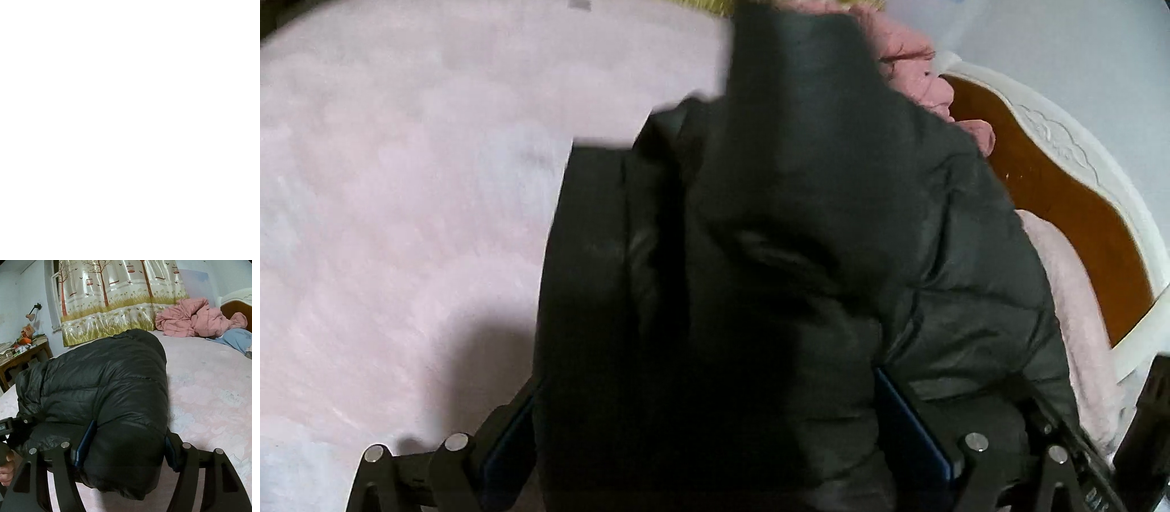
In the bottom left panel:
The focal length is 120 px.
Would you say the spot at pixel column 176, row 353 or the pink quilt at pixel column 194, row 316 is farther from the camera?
the pink quilt at pixel column 194, row 316
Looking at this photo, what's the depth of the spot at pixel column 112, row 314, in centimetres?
approximately 116.5 centimetres
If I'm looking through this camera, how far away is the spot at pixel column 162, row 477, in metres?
approximately 0.105 metres
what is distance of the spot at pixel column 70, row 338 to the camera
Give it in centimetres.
approximately 124.0 centimetres
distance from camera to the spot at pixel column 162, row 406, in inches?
approximately 4.6 inches
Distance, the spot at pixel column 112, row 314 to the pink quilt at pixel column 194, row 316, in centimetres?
approximately 86.8 centimetres
